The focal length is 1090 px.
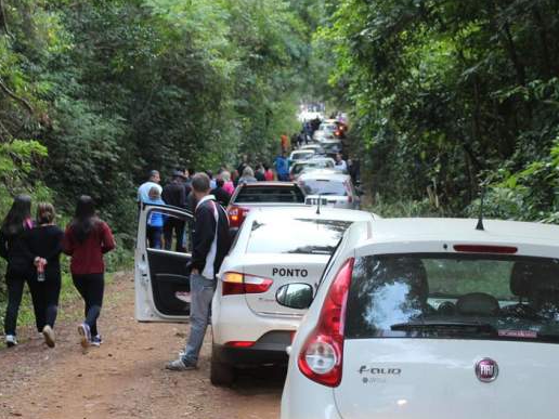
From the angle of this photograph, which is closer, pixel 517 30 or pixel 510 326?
pixel 510 326

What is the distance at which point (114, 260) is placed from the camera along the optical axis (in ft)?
79.2

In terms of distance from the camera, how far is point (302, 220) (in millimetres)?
10508

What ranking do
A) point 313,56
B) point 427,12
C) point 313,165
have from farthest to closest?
point 313,56 → point 313,165 → point 427,12

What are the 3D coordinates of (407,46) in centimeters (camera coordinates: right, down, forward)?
(271, -346, 2292)

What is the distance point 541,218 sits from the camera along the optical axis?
14.3 m

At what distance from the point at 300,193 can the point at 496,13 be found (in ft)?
16.1

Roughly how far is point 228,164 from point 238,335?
2868cm

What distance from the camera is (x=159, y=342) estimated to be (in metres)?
13.1

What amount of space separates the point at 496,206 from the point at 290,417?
12.8 metres

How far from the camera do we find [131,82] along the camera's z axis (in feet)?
100

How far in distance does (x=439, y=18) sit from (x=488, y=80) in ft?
7.26

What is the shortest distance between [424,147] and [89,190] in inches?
334

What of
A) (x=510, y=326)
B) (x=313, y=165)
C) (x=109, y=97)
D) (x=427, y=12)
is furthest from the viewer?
(x=313, y=165)

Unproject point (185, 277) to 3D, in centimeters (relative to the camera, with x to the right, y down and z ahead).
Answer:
(-99, 72, 1157)

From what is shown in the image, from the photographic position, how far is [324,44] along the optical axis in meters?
42.4

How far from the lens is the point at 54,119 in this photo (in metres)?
24.3

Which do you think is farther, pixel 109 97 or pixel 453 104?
pixel 109 97

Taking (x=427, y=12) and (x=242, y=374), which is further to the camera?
(x=427, y=12)

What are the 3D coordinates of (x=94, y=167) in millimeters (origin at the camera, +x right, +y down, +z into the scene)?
(-4725, -1082, 27935)

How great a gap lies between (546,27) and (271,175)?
1282 centimetres

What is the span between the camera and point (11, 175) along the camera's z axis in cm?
1952

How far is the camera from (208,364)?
1139cm
